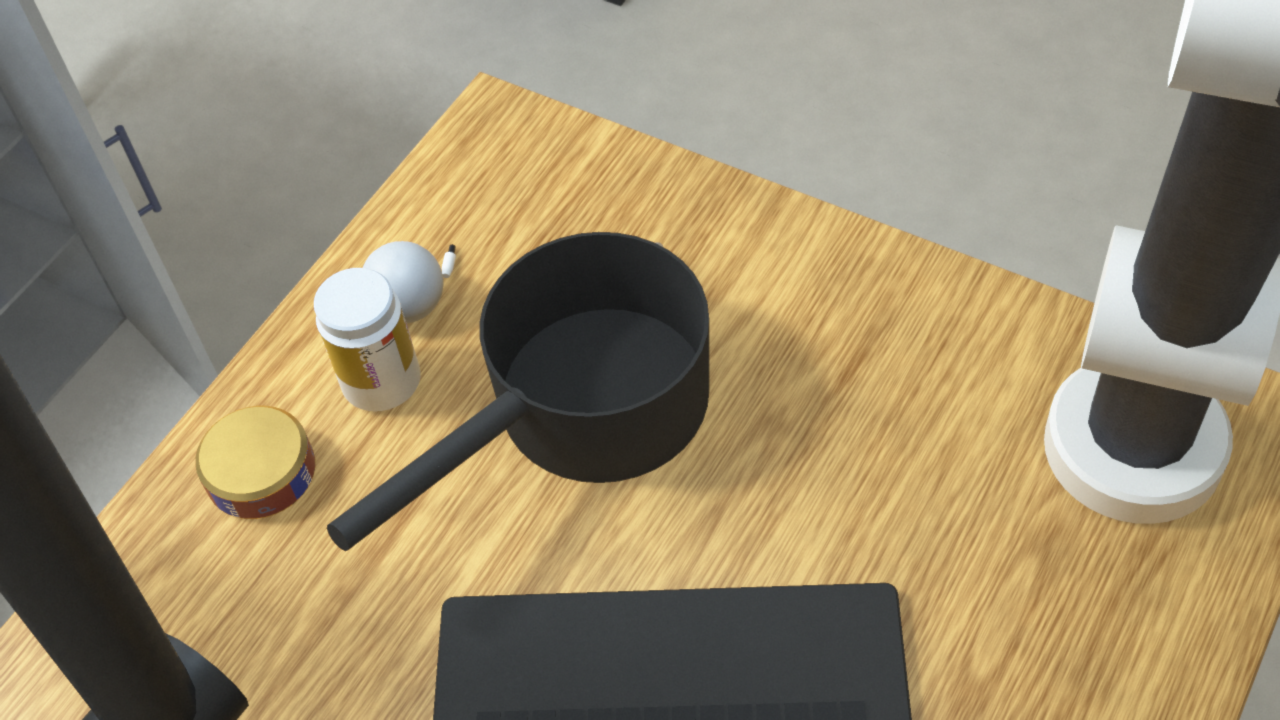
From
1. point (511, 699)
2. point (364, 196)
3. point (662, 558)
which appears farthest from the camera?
point (364, 196)

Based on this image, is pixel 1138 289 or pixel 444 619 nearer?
pixel 1138 289

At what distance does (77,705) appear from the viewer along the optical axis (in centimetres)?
111.3

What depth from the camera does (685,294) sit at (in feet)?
3.97

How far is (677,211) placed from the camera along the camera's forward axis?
1.34 m

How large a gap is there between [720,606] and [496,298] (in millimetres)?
287

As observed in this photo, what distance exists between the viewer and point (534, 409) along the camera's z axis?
1.13 m

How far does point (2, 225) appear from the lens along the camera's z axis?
2233 mm

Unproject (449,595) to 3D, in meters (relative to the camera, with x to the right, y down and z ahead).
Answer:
(-0.138, 0.171, 1.145)

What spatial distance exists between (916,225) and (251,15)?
122.9cm

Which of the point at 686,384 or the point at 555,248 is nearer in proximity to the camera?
the point at 686,384

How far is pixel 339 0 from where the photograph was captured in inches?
109.27

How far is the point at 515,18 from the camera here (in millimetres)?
2719

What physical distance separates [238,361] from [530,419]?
0.28 m

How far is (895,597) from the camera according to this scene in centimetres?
110.8

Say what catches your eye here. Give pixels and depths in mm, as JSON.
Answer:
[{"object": "ball", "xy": [410, 276], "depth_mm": 1244}, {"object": "jar", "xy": [367, 339], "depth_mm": 1167}]

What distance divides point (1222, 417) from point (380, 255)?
2.133 ft

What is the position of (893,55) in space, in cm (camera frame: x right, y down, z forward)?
(41.9, -50.3, 260.9)
